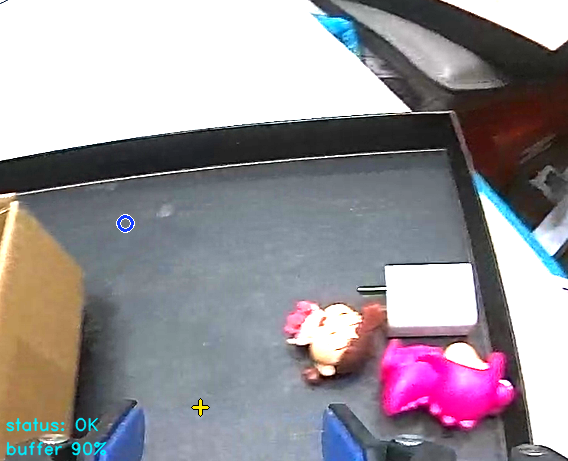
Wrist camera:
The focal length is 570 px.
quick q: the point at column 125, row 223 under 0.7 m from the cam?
Yep
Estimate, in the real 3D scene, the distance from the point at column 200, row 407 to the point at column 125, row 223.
Approximately 0.135 m
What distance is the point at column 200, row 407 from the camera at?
Approximately 0.287 m
